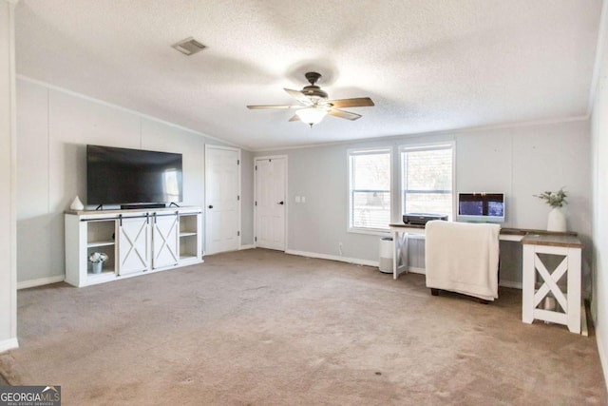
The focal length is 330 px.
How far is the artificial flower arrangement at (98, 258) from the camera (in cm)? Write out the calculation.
Edges: (88, 258), (108, 257)
Actual size ~ 28.5 cm
Size in pixels = sqrt((108 - 88)**2 + (258 - 257)**2) = 20 px
Depth = focal length * actual size / size in pixels = 330 * 28.5 / 20 = 470.2 cm
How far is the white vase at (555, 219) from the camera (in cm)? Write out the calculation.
Edges: (556, 207), (556, 232)
Actual size ~ 29.6 cm
Size in pixels = 232 - 207 = 25 px
Depth = focal length * actual size / size in pixels = 330 * 29.6 / 25 = 390.7 cm
